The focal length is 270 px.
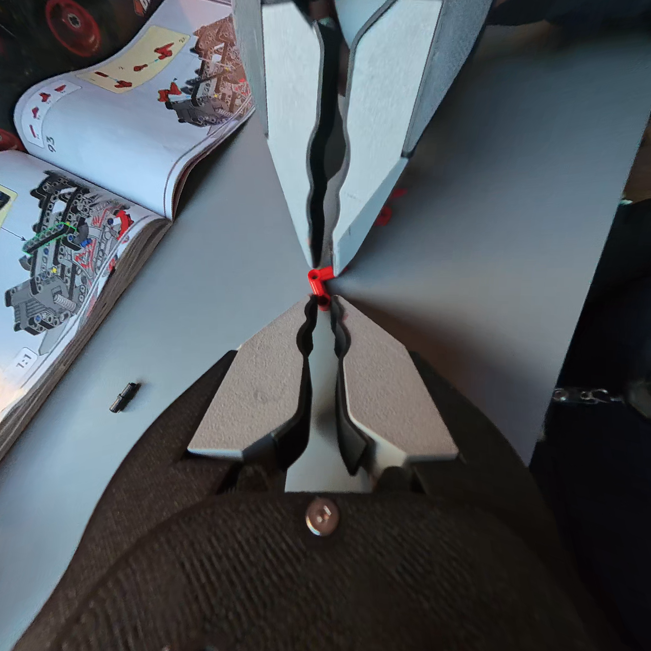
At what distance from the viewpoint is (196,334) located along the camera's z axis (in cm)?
15.5

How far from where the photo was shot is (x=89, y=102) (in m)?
0.179

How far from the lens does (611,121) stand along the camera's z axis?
0.175 metres

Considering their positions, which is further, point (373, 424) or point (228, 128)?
point (228, 128)

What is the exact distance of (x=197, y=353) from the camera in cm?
15.2

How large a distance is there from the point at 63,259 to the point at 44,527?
0.457ft

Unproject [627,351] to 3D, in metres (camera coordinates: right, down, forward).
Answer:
(0.199, 0.017, 0.180)

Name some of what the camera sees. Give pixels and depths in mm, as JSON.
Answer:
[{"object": "black pin", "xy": [124, 397], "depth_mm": 143}, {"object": "open instruction booklet", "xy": [105, 141], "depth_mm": 170}, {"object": "grey table", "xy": [211, 317], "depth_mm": 158}, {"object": "small red angled connector", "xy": [318, 278], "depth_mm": 152}]

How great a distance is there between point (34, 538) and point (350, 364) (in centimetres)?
18.0

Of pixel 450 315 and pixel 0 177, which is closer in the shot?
pixel 450 315

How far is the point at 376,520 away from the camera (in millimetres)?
49

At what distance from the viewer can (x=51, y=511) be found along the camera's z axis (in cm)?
13.5

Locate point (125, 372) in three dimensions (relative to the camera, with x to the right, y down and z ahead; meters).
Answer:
(-0.111, 0.026, 0.152)

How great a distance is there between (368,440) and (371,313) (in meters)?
0.094

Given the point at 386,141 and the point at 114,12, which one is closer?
the point at 386,141

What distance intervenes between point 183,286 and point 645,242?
383 millimetres

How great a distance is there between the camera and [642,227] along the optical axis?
250 millimetres

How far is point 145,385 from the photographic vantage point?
0.149m
